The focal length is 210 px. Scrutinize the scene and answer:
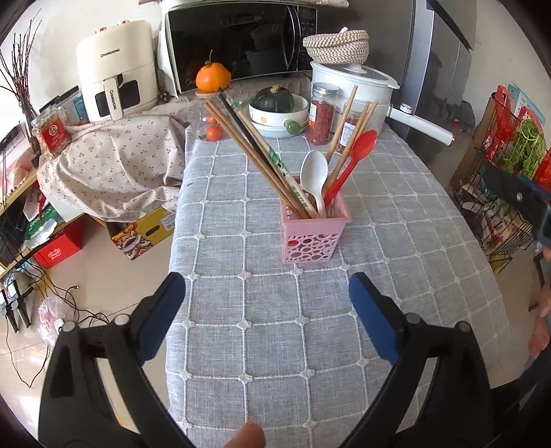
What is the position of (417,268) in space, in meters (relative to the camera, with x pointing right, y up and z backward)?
(0.246, -0.084, -0.271)

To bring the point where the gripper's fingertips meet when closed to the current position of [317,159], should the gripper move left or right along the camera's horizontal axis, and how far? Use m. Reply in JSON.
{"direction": "right", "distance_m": 0.054}

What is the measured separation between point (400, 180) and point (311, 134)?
23.5cm

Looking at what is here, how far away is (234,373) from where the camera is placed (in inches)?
7.68

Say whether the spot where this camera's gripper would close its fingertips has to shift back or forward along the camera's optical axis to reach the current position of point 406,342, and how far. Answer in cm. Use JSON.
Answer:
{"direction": "back", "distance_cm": 7.5}

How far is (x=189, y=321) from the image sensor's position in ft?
0.774

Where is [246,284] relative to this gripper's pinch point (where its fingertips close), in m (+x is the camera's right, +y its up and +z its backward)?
(-0.026, -0.056, -0.142)

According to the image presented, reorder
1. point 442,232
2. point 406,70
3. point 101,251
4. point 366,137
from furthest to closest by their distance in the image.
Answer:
point 101,251 → point 406,70 → point 442,232 → point 366,137

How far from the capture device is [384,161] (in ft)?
1.465

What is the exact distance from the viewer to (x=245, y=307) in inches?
9.91

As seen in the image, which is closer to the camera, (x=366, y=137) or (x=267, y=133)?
(x=366, y=137)

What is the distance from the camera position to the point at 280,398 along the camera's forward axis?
0.174 meters

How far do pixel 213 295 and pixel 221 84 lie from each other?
1.377ft

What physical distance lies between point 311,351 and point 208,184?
1.086ft

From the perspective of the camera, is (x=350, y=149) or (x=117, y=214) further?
(x=117, y=214)

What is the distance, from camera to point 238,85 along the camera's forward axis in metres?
0.542

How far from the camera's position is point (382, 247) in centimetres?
30.2

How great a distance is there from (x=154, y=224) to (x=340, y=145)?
1.940 ft

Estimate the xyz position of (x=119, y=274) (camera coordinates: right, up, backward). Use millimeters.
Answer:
(-515, -204, -596)

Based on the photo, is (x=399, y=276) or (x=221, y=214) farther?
(x=221, y=214)

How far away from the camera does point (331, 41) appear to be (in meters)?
0.337

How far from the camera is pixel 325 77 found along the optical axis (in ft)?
1.320

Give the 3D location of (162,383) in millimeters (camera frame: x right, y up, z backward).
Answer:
(-300, -481, -412)

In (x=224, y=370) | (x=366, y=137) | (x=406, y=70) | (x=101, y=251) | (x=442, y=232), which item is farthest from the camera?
(x=101, y=251)

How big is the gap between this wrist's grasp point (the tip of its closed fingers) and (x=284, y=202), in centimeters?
11.4

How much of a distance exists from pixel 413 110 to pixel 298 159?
46.1 centimetres

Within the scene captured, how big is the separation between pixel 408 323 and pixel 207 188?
378 mm
